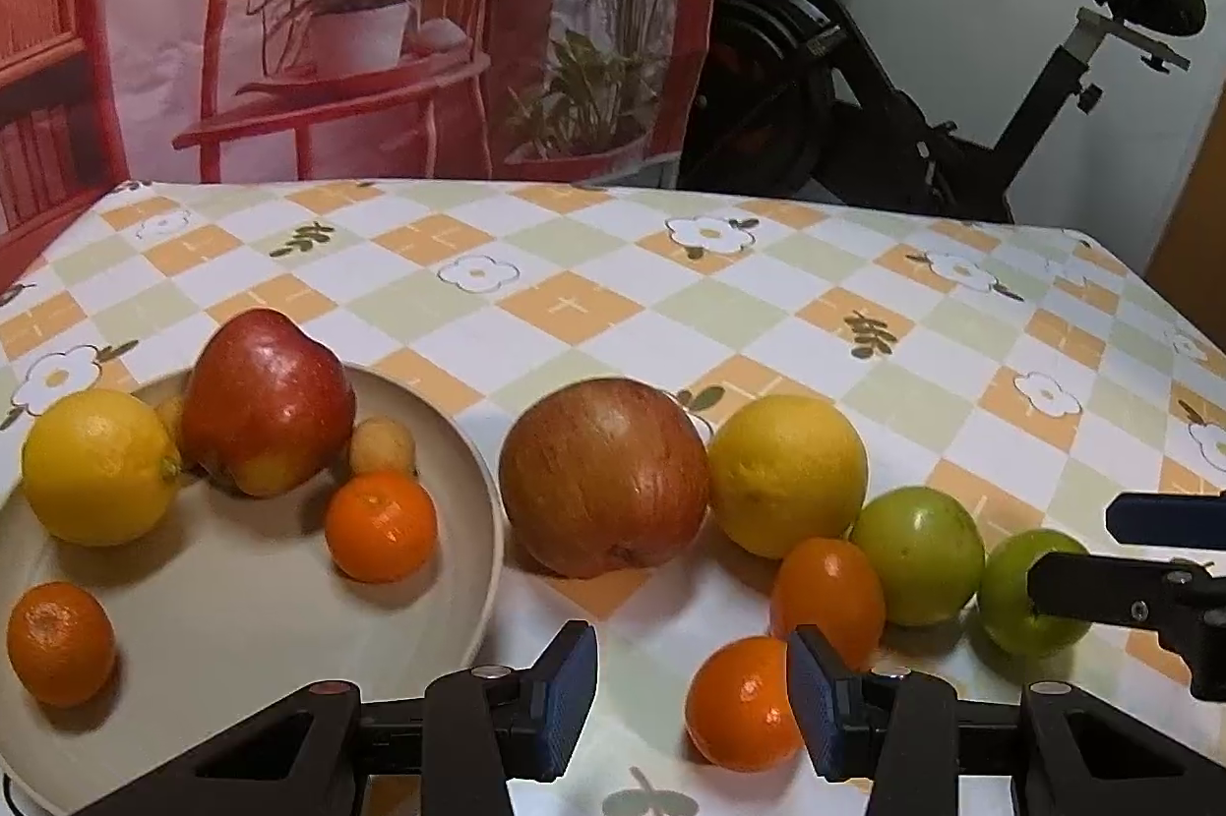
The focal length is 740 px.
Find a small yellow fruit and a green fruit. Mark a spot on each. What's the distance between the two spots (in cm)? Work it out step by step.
Small yellow fruit: pixel (98, 464), depth ≈ 17.5 cm
Green fruit: pixel (924, 549), depth ≈ 22.1 cm
Offset in the image plane ≈ 25.9 cm
Depth offset = 22.1 − 17.5 = 4.6 cm
Distance = √(offset in the image plane² + depth offset²) = √(25.9² + 4.6²) = 26.3 cm
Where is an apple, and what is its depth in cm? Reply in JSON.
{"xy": [268, 402], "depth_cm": 20.4}
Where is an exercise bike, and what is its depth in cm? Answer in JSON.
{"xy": [760, 132], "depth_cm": 134.6}
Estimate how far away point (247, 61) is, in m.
0.60
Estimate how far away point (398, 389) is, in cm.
25.5
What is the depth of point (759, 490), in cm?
22.7
